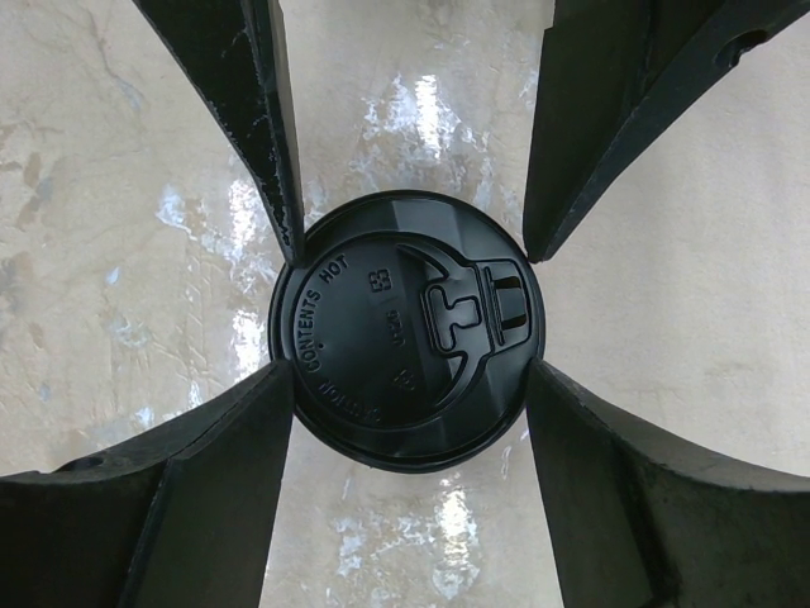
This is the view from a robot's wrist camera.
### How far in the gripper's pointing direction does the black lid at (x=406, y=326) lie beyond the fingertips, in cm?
1.1 centimeters in the pointing direction.

